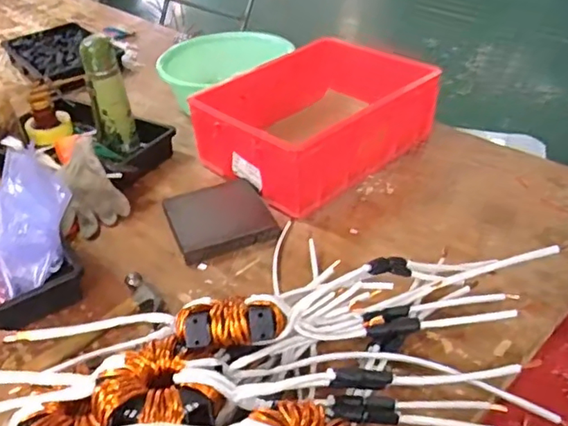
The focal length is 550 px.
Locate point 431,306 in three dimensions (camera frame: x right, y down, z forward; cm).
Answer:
(19.3, 12.3, 73.0)

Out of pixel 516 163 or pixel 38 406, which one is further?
pixel 516 163

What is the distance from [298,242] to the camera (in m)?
0.88

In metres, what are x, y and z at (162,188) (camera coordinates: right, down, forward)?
(-0.233, -0.048, 1.032)

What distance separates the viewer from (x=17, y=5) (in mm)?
1978

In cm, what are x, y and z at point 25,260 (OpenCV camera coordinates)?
(-36.8, 6.8, 75.2)

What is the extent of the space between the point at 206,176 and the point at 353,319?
0.47m

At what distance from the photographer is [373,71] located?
110.7cm

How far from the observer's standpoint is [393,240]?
88.0 centimetres

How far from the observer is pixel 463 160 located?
3.431 feet

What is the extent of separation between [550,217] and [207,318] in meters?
0.59

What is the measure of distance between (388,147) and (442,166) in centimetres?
10.5

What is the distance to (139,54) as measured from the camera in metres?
1.57

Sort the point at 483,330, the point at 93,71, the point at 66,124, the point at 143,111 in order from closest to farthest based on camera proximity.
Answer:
the point at 483,330, the point at 93,71, the point at 66,124, the point at 143,111

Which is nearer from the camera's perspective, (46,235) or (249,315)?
(249,315)

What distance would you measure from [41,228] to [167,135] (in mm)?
400

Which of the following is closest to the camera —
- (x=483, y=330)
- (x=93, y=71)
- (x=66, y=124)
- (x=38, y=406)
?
(x=38, y=406)

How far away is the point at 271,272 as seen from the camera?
0.82 metres

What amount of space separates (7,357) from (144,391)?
0.29 m

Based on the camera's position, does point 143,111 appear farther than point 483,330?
Yes

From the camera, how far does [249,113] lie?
3.699ft

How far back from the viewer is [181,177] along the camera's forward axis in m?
1.05

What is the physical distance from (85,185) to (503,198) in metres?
0.71
